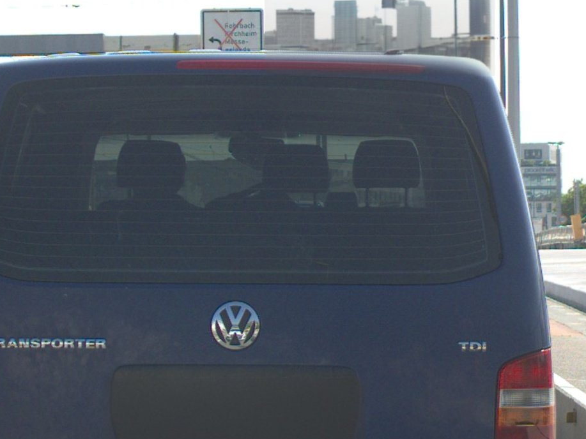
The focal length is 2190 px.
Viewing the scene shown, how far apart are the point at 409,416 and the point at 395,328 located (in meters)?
0.24

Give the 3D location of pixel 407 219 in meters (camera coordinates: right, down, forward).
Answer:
(0.30, 0.00, 5.82)

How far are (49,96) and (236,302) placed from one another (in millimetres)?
761

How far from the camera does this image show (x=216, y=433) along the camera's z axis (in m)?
5.84

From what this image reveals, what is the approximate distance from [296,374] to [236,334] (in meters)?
0.19

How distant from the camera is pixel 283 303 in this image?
18.9ft

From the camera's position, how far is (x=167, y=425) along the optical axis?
5840mm

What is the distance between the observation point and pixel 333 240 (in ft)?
19.1

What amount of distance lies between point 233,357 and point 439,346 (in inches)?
21.7

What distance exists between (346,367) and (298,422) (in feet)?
0.65

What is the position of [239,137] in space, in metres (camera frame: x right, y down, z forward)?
(-0.14, -0.22, 5.90)

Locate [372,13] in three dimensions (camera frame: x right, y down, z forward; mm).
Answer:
(2787, -7162, 76717)

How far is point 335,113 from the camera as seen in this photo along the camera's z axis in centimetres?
584

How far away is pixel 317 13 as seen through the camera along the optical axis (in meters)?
76.8

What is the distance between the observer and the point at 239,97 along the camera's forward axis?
5921 mm

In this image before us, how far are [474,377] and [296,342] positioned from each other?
0.49 metres

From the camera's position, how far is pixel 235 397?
18.9 feet

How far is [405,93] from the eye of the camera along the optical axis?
5929 mm
